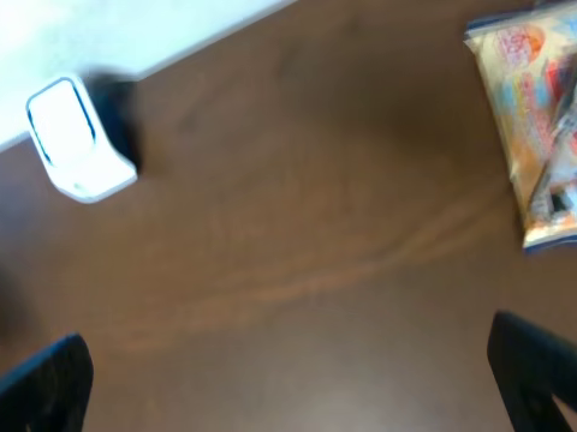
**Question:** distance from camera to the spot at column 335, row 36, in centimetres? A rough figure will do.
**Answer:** 44

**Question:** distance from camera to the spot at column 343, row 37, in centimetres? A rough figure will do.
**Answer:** 44

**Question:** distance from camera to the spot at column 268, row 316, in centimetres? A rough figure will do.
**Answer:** 39

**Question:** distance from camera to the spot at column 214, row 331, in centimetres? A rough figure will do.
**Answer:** 40

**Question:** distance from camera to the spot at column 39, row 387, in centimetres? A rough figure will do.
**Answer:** 7

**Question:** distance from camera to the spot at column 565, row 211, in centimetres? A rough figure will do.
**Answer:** 31

